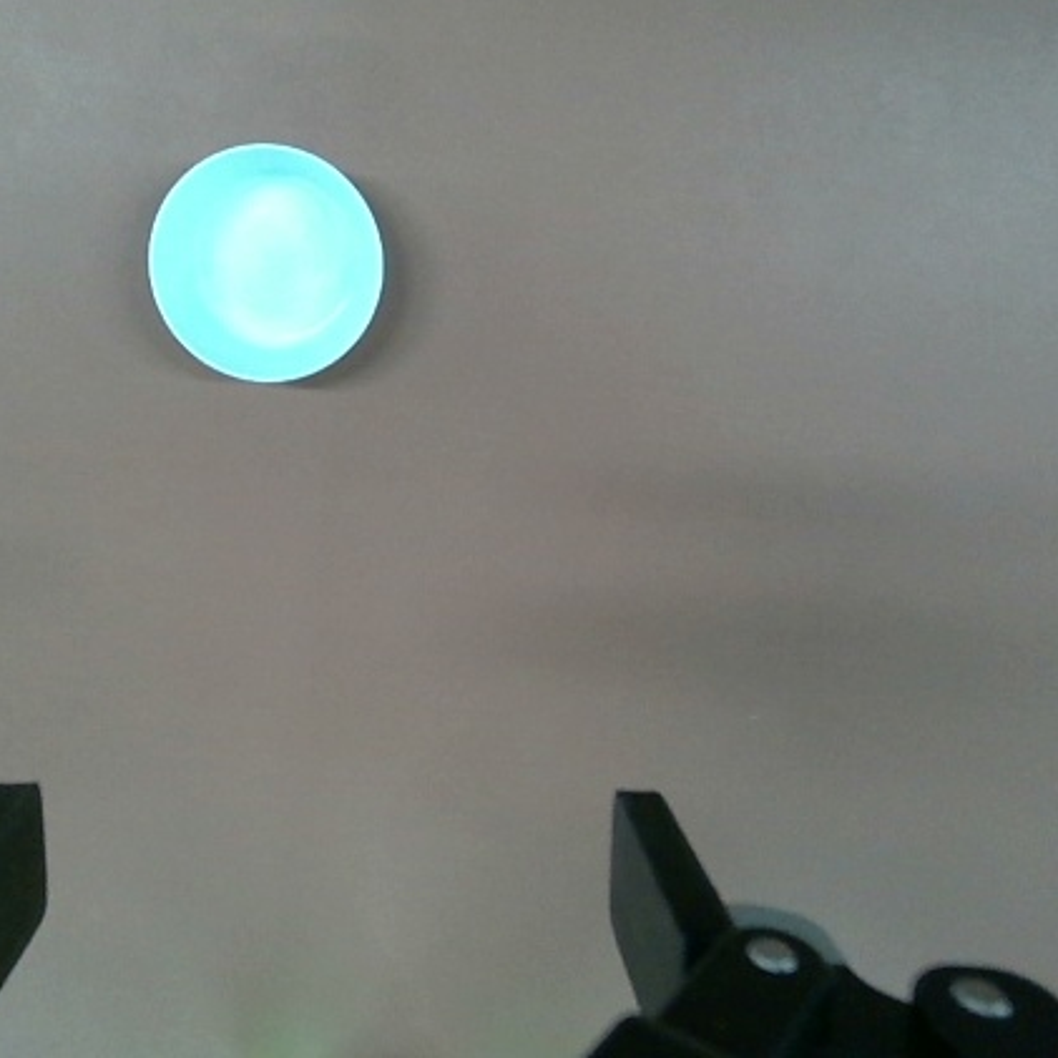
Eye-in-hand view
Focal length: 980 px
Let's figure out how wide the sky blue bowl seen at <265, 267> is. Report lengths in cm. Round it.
about 12 centimeters
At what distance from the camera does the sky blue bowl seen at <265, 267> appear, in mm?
about 536 millimeters
